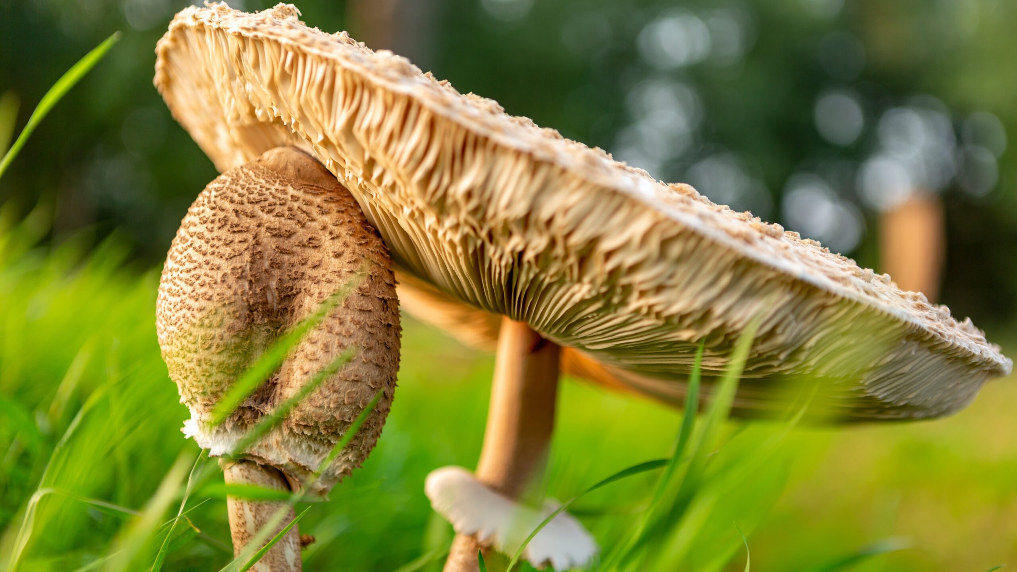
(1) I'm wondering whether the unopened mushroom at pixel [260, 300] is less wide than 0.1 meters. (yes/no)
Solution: Yes.
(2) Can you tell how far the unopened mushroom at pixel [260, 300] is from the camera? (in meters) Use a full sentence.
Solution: The unopened mushroom at pixel [260, 300] lies at roughly 0.171 meters from the camera.
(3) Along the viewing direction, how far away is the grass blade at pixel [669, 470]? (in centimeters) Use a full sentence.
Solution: Looking through the camera, the grass blade at pixel [669, 470] is about 15.7 centimeters away.
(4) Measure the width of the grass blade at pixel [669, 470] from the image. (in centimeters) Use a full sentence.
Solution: Measured across, the grass blade at pixel [669, 470] comes to 0.4 centimeters.
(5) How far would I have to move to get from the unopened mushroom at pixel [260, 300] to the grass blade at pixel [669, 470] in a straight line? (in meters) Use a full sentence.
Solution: The distance from the unopened mushroom at pixel [260, 300] to the grass blade at pixel [669, 470] is 0.099 meters.
